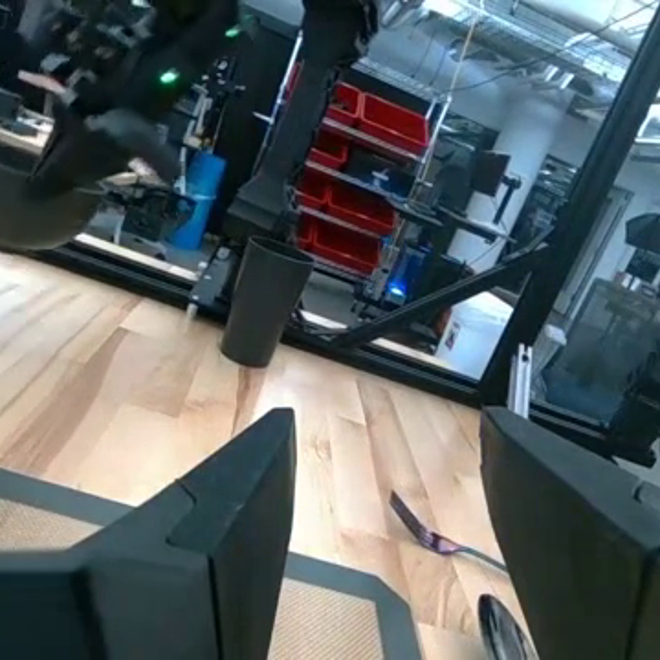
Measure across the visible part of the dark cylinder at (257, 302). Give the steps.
True size ≈ 6.6 cm
Edges: (233, 292), (289, 315)
Apparent size = √((289 − 233)² + (315 − 292)²) = 61 px
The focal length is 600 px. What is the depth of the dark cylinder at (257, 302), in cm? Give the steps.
Depth = focal length × true size / apparent size = 600 × 6.6 / 61 = 64.9 cm
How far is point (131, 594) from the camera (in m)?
0.042
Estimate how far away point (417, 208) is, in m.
4.310
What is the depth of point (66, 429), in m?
0.424
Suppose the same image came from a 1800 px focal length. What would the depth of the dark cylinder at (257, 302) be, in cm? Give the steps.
Depth = focal length × true size / apparent size = 1800 × 6.6 / 61 = 194.8 cm
